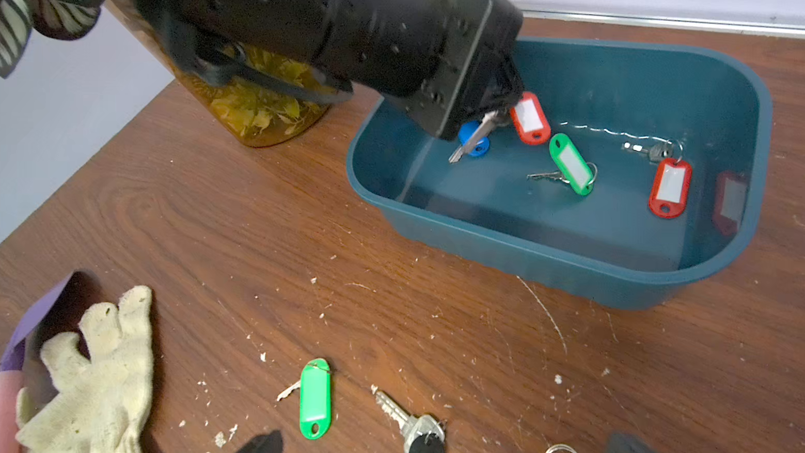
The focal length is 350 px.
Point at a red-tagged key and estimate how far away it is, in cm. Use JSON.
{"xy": [669, 192], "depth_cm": 24.6}
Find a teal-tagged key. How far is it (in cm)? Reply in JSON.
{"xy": [570, 162], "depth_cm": 26.3}
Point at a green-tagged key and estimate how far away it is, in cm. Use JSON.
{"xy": [315, 375], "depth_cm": 25.5}
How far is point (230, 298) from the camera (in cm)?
32.1
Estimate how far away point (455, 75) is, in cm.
17.4
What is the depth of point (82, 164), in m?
0.53
